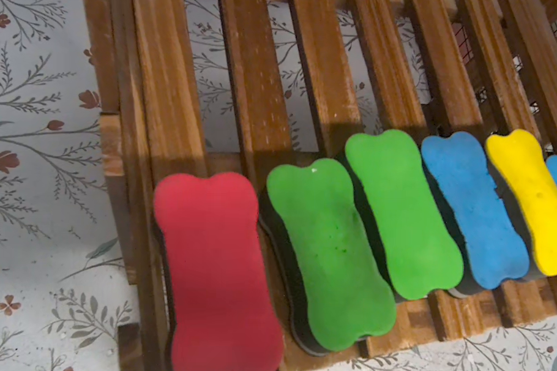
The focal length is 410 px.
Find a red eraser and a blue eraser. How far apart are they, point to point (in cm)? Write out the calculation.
Red eraser: pixel (229, 340), depth ≈ 13.3 cm
Blue eraser: pixel (453, 158), depth ≈ 19.1 cm
Gap in the image plane ≈ 11.7 cm
Depth gap = 19.1 − 13.3 = 5.8 cm
Distance = √(gap in the image plane² + depth gap²) = √(11.7² + 5.8²) = 13.1 cm
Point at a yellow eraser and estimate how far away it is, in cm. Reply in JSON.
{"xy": [556, 242], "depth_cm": 19.5}
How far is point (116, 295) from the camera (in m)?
0.288
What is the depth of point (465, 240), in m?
0.178
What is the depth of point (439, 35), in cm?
24.3
